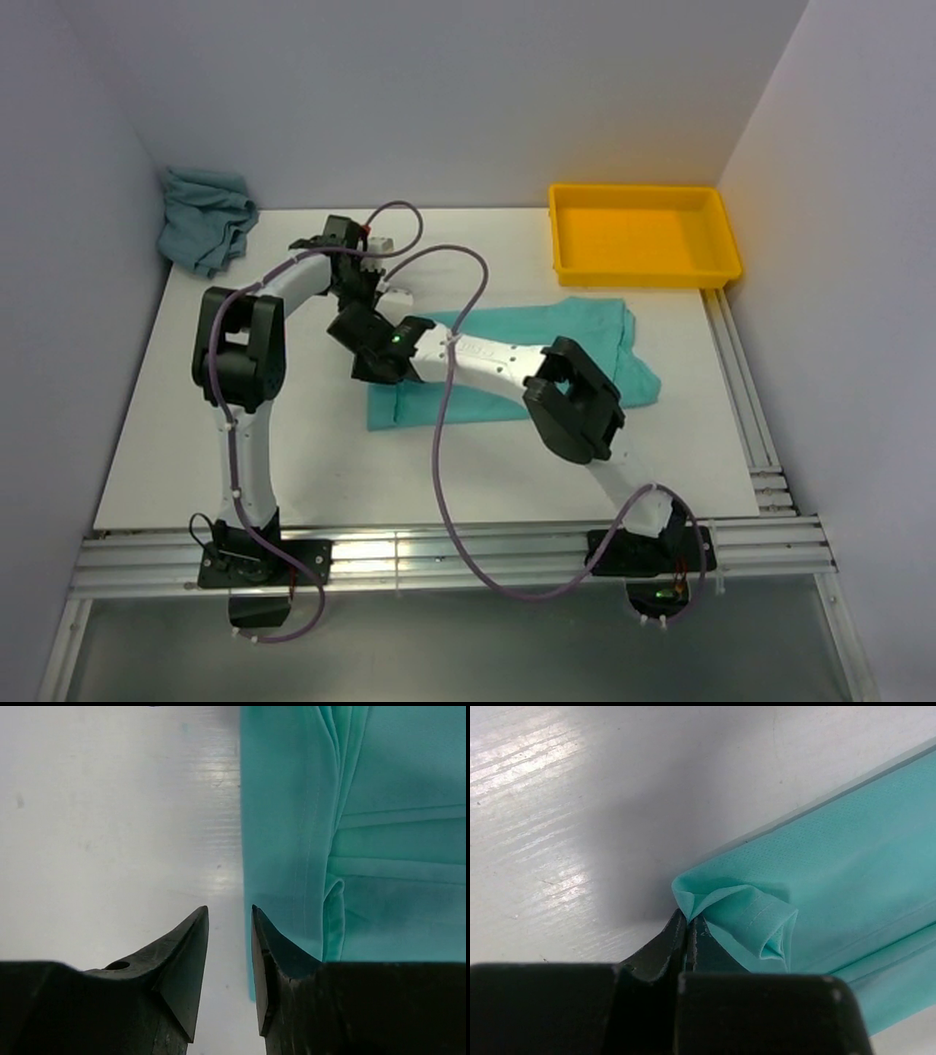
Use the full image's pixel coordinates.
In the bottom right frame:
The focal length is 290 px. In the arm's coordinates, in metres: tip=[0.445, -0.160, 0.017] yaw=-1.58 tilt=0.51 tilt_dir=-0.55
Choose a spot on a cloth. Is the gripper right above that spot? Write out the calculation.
Cloth: at (848, 872)
Where the gripper would land: (690, 915)
Gap right in the image ≈ 0.092 m
Gap up in the image ≈ 0.016 m
Image right, in the arm's axes = (cos(yaw), sin(yaw)) = (cos(-1.58), sin(-1.58)) = (-0.009, -1.000)
Image up, in the arm's axes = (-sin(yaw), cos(yaw)) = (1.000, -0.009)
Move = gap right * image right + gap up * image up = 0.092 * (-0.009, -1.000) + 0.016 * (1.000, -0.009) = (0.015, -0.092) m
New position = tip + move = (0.445, -0.160) + (0.015, -0.092) = (0.460, -0.252) m
Distance to move = sqrt(0.015^2 + (-0.092)^2) = 0.093 m
Lined up (within 0.02 m)? 0.093 >= 0.02, so no
